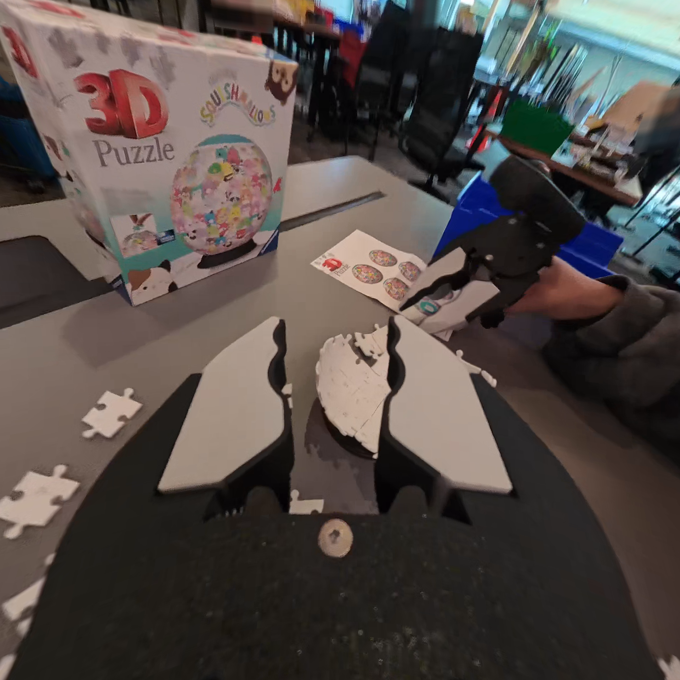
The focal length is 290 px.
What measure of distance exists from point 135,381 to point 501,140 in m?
1.802

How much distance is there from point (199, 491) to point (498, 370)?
14.32 inches

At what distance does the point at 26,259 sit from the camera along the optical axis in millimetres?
280

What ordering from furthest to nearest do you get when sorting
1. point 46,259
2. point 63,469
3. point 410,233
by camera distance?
1. point 410,233
2. point 46,259
3. point 63,469

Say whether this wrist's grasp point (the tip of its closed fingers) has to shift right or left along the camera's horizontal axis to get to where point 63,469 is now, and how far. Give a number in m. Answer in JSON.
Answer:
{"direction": "left", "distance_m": 0.172}

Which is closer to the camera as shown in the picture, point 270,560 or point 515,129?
point 270,560

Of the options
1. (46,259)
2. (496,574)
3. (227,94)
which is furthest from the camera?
(46,259)

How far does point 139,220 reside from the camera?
0.230m

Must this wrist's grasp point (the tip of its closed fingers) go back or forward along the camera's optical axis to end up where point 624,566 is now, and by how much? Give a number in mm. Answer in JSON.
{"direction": "forward", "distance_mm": 88}

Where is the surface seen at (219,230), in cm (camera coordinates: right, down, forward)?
(-12.6, -11.5, 29.9)

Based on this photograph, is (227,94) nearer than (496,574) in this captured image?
No

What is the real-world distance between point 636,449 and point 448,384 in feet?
1.301

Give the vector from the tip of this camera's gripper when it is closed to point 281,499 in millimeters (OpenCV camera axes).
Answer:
(-40, 121, 56)

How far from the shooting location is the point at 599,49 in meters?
4.008

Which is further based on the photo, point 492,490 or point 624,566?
point 624,566

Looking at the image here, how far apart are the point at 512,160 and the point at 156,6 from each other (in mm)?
5618

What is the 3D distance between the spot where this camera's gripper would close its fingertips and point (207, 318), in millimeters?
198

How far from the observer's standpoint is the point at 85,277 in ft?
0.930

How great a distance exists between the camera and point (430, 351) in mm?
101

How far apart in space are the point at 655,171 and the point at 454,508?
3.922 m

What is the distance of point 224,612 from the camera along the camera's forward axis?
0.041m

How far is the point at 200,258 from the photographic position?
0.302m

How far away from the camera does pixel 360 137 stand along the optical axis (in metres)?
3.248

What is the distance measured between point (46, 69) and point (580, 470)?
49.2cm

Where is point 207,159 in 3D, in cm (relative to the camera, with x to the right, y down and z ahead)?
(-11.3, -15.5, 24.5)

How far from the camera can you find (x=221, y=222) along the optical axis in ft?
0.970

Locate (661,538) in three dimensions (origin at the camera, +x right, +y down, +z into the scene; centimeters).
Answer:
(28.8, 17.8, 25.6)
